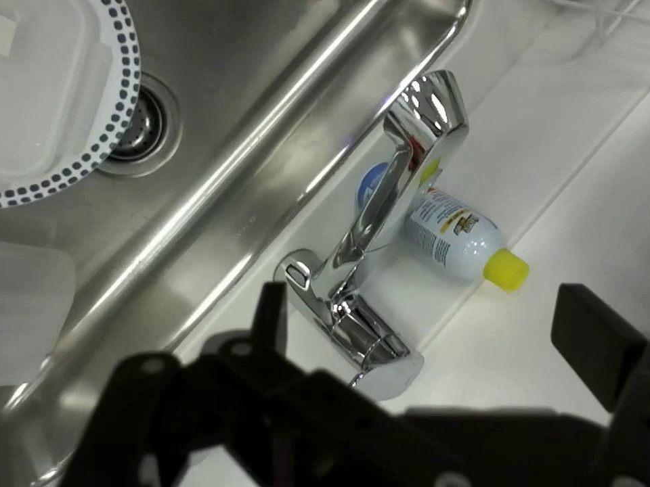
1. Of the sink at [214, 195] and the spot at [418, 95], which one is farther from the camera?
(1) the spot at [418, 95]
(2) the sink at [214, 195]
(2)
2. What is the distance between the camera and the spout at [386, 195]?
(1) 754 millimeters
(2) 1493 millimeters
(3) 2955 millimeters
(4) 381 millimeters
(4)
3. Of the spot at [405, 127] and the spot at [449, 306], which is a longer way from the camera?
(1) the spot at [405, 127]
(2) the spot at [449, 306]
(2)
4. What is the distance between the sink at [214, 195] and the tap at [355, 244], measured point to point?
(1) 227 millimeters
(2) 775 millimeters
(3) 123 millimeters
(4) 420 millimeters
(1)
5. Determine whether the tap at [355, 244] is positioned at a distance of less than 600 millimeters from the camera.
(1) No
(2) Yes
(2)
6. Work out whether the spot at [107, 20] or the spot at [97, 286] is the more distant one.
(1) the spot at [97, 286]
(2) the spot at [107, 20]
(1)
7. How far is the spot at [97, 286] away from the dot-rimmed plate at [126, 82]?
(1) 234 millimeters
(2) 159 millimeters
(1)
